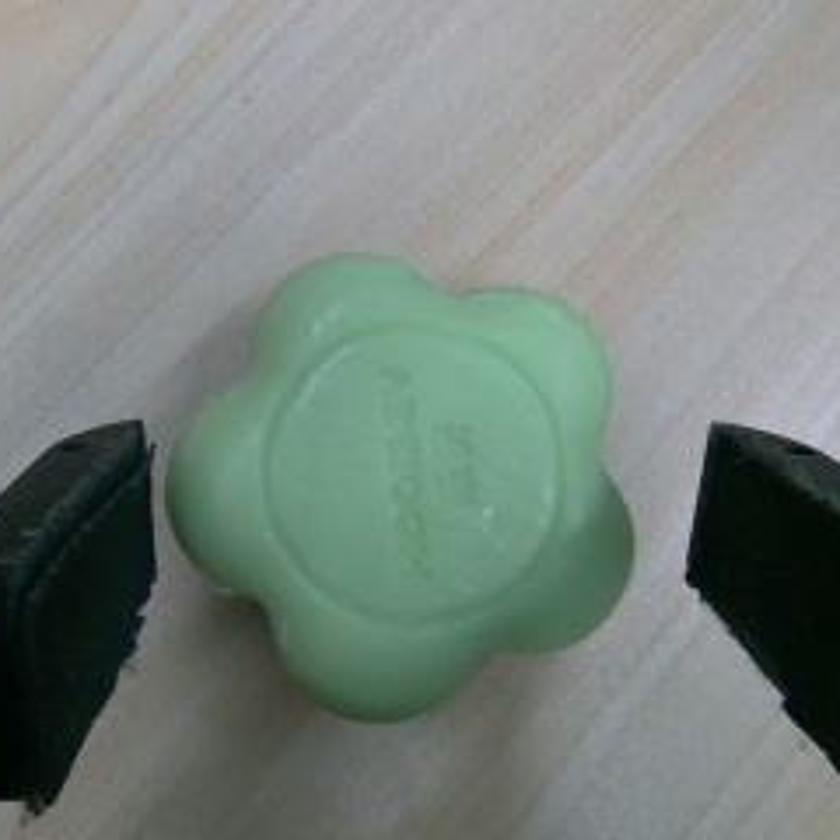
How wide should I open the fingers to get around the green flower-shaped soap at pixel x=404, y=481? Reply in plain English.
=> The width across the green flower-shaped soap at pixel x=404, y=481 works out to 5.7 cm.
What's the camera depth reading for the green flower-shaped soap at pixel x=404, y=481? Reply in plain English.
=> From where the picture was taken, the green flower-shaped soap at pixel x=404, y=481 is about 9.6 cm away.
